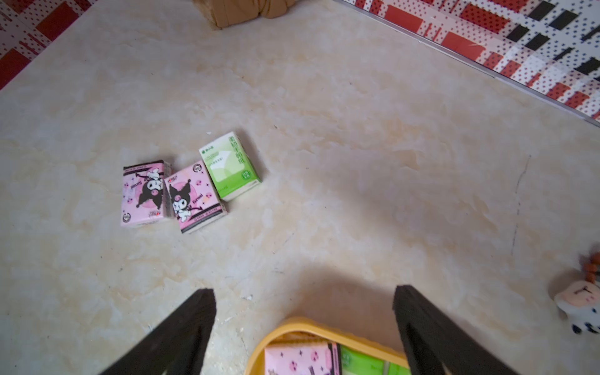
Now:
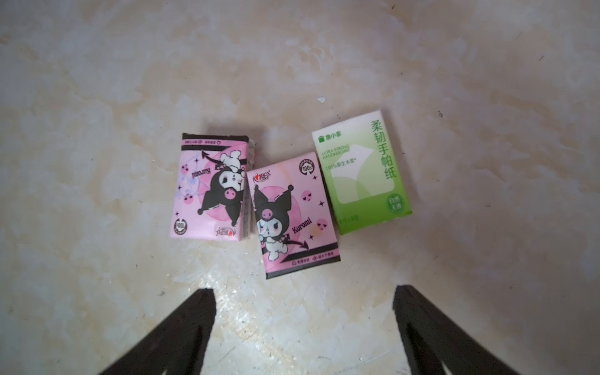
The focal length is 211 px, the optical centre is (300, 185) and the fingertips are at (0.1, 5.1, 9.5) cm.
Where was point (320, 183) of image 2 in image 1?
[206, 174]
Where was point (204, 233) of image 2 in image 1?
[142, 217]
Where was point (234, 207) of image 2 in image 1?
[158, 199]
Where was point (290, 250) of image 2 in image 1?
[192, 213]
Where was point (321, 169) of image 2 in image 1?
[205, 167]
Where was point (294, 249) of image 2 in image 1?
[195, 212]
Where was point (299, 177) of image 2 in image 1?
[193, 174]
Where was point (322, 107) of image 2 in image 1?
[210, 136]
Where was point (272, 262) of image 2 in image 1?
[183, 222]
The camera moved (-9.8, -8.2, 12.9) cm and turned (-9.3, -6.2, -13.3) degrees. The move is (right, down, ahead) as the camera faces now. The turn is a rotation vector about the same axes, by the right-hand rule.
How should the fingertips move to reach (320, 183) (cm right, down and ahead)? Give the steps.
Match in image 1: (206, 174)
Lens distortion: small
With the camera's turn undone = (206, 174) rotated by (9.3, 6.2, 13.3) degrees = (239, 122)
Disparity in x = 239 − 320 = -81 px
Pixels from centre = 239 − 300 = -61 px
Depth = (focal length × move right − pixels from centre × move ahead) ÷ disparity = (211 × (-9.8) − (-61) × 12.9) ÷ (-81) = (-2067.8 − (-786.9)) ÷ (-81) = -1280.9 ÷ (-81) = 15.8 cm
Right of the camera = (x − centre x) × depth ÷ focal length = (320 − 300) × 15.8 ÷ 211 = 1.5 cm
Down from the camera = (y − centre y) × depth ÷ focal length = (183 − 185) × 15.8 ÷ 211 = -0.1 cm
From the fingertips = (right, down, depth) − fingertips = (1.5, -0.1, 15.8) − (0.1, 5.1, 9.5) = (1.4, -5.2, 6.3) cm
Is that point where the fingertips would close? no
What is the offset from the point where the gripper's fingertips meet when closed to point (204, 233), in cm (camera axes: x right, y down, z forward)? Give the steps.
Match in image 1: (142, 217)
Lens distortion: small
With the camera's turn undone = (142, 217) rotated by (9.3, 6.2, 13.3) degrees = (176, 150)
Disparity in y = 150 − 233 = -83 px
Pixels from centre = 150 − 185 = -35 px
Depth = (focal length × move down − pixels from centre × move ahead) ÷ disparity = (211 × (-8.2) − (-35) × 12.9) ÷ (-83) = (-1730.2 − (-451.5)) ÷ (-83) = -1278.7 ÷ (-83) = 15.4 cm
Right of the camera ≈ -7.0 cm
Down from the camera ≈ 3.3 cm
From the fingertips = (right, down, depth) − fingertips = (-7.0, 3.3, 15.4) − (0.1, 5.1, 9.5) = (-7.1, -1.8, 5.9) cm
Is that point where the fingertips would close? no
